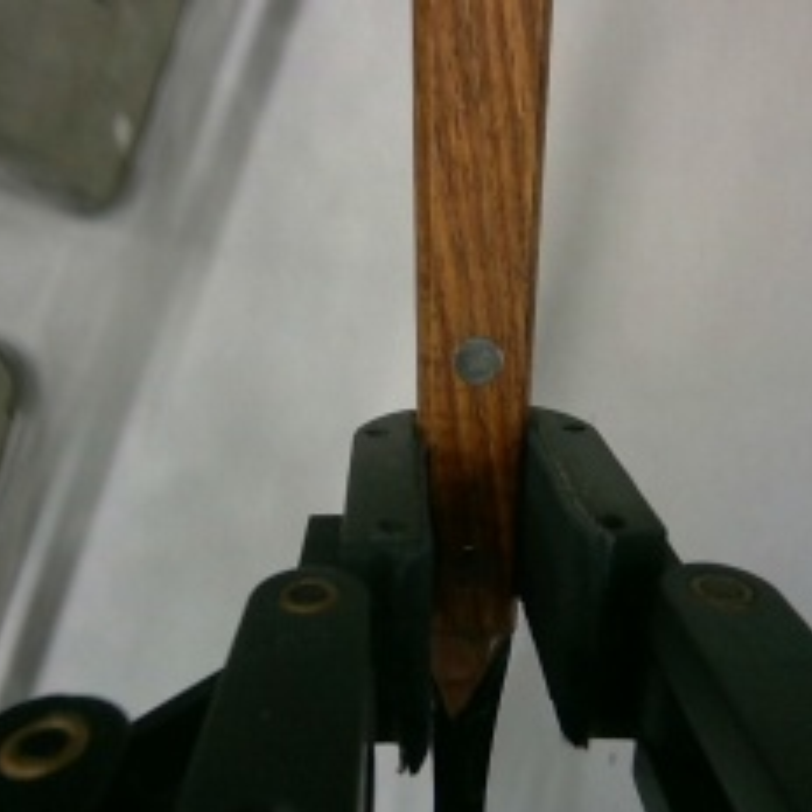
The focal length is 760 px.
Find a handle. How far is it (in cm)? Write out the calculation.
Pixel: (477, 246)
Opposite edges: (418, 357), (530, 357)
Apparent size = 530 - 418 = 112 px
Actual size ≈ 1.2 cm
Depth = focal length * actual size / apparent size = 760 * 1.2 / 112 = 8.1 cm
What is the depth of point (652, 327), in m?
0.167
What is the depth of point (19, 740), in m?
0.056
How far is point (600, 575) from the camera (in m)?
0.069
